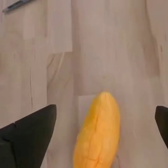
The displacement from the fingertips to the yellow-orange oblong fruit at (98, 133) in the end-effector frame is 1 cm to the left, 6 cm down and 5 cm forward.
